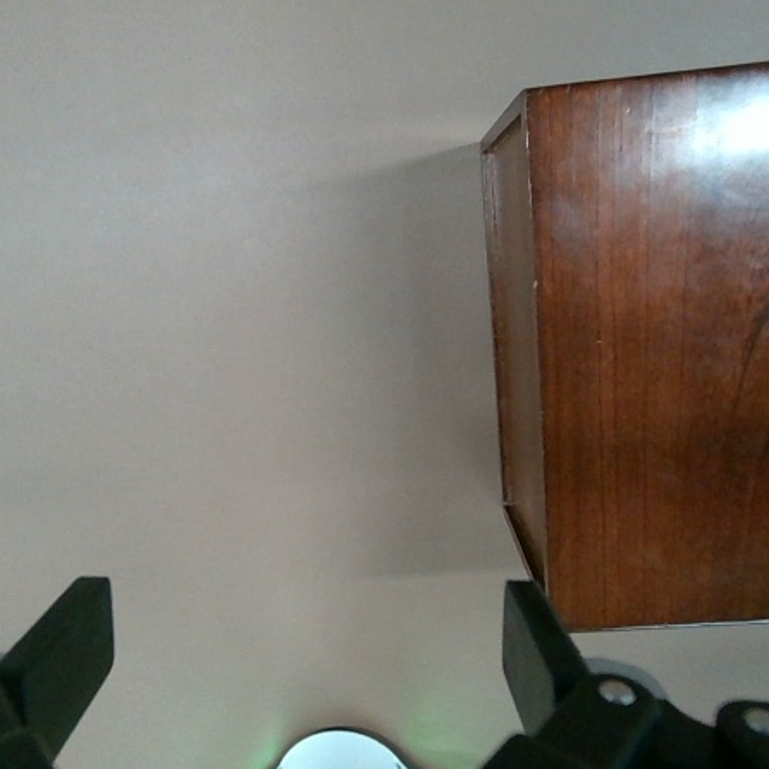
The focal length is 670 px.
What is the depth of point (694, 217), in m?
0.385
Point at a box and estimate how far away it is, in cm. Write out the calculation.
Location: (706, 338)
Edge pixels: (685, 73), (715, 619)
Size in the image = sqrt((715 - 685)**2 + (619 - 73)**2) = 547 px
Physical size ~ 33.6 cm
Distance from the camera = focal length * physical size / size in the image = 670 * 33.6 / 547 = 41.2 cm
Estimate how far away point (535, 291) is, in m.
0.400
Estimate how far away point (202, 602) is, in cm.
68.6
